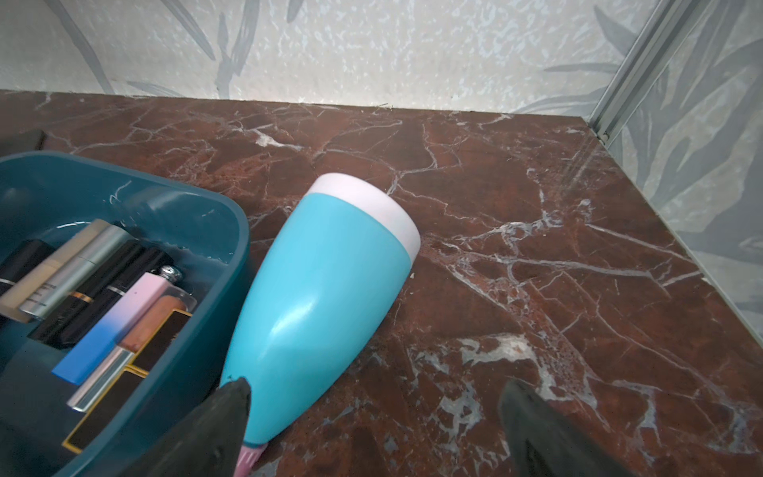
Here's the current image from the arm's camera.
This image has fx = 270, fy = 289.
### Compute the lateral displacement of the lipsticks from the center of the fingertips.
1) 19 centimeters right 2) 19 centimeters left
2

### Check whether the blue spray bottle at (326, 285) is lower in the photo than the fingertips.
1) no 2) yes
1

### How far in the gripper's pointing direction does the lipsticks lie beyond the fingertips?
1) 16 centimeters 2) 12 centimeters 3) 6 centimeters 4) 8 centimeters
4

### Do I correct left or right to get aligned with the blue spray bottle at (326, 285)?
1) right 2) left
2

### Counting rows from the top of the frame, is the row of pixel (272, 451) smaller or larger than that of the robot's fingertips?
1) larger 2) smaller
1

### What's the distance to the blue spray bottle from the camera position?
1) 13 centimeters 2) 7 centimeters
1

